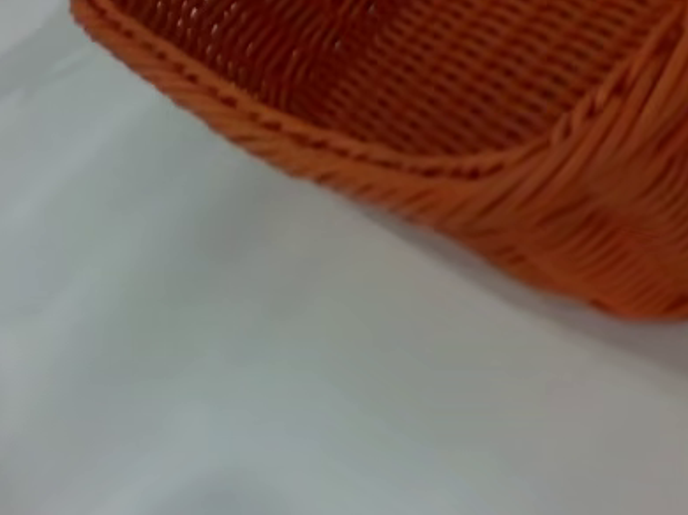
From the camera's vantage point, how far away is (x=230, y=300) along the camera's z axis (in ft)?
1.306

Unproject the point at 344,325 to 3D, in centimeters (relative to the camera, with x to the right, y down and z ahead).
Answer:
(0.0, 2.3, 35.5)

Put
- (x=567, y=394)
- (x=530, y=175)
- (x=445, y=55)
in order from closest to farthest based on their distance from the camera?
(x=530, y=175) → (x=567, y=394) → (x=445, y=55)

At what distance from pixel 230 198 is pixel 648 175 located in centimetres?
25.1

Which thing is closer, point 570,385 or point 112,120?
point 570,385

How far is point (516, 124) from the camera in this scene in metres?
0.360

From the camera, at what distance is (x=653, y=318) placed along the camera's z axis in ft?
0.911

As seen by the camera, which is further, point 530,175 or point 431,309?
point 431,309

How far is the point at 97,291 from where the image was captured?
452 millimetres

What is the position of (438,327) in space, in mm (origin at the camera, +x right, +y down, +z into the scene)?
(29, 22, 331)

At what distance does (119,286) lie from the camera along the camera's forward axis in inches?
17.54

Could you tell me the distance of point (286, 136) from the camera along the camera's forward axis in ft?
0.937

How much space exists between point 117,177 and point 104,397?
0.141 m

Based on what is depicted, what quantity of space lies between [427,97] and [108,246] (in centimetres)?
16.3

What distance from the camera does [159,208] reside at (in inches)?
18.41

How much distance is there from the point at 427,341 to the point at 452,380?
20 mm

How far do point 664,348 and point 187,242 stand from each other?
218 millimetres

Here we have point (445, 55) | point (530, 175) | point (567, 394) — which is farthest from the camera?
point (445, 55)

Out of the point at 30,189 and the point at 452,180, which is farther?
the point at 30,189

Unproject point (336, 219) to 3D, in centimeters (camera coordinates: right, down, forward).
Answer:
(-0.3, -1.4, 39.5)

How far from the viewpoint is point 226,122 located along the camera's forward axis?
305 millimetres

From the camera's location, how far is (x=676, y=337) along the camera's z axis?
0.927 ft

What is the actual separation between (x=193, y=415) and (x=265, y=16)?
17.2cm
